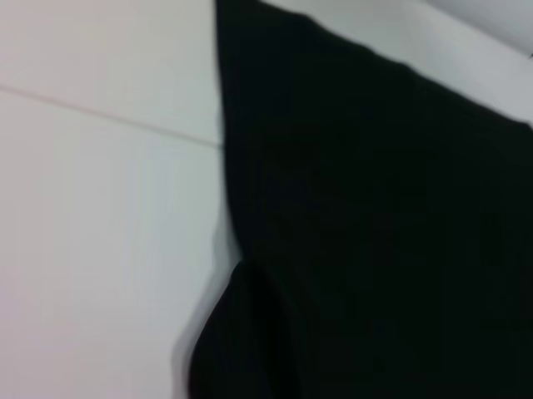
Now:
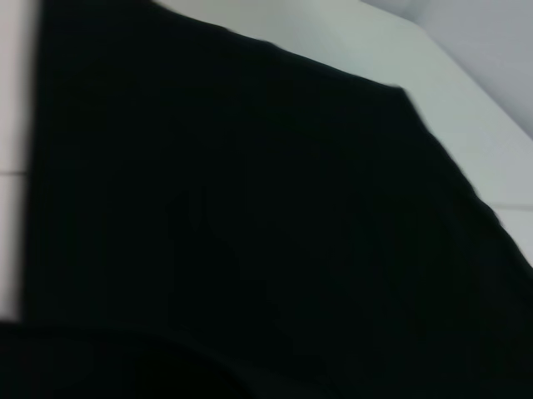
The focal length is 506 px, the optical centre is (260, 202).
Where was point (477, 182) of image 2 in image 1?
out of view
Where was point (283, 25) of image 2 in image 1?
[440, 49]
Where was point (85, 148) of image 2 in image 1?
[283, 129]
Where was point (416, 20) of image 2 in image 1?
out of view
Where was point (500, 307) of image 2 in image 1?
out of view
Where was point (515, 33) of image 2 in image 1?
out of view
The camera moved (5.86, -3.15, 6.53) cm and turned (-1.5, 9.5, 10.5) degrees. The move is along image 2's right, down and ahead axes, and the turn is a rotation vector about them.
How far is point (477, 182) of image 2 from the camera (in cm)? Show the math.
Same point in image 1: out of view, so can't triangulate
Depth ≈ 65.0 cm
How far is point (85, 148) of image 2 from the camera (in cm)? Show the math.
Same point in image 1: (283, 129)
Lens distortion: small
Without the rotation = (283, 129) rotated by (1.5, -9.5, -10.5) degrees = (184, 120)
Shift in x = 184 - 85 = 99 px
Pixels from centre = 184 - 260 = -76 px
Depth = (focal length * move right - pixels from centre * move ahead) / shift = (506 * 5.86 - (-76) * 6.53) / 99 = (2965.16 - (-496.28)) / 99 = 3461.44 / 99 = 35.0 cm
